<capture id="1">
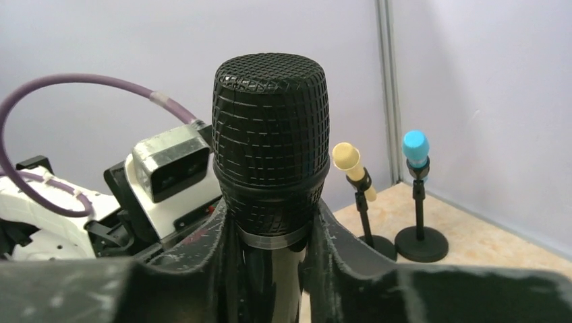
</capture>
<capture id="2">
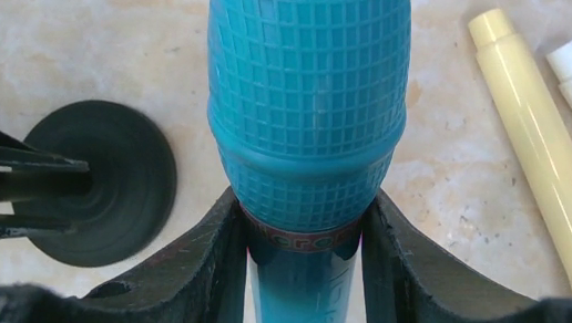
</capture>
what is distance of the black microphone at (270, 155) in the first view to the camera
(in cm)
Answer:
9.4
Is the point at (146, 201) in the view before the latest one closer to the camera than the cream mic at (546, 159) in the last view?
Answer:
yes
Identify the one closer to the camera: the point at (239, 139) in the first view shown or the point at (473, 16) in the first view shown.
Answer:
point at (239, 139) in the first view shown
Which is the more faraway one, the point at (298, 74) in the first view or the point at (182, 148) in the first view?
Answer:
point at (182, 148) in the first view
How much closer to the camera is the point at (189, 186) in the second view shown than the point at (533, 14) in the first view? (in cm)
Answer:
17.2
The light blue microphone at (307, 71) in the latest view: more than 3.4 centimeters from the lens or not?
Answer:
yes
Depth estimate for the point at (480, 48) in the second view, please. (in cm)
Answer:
29.2
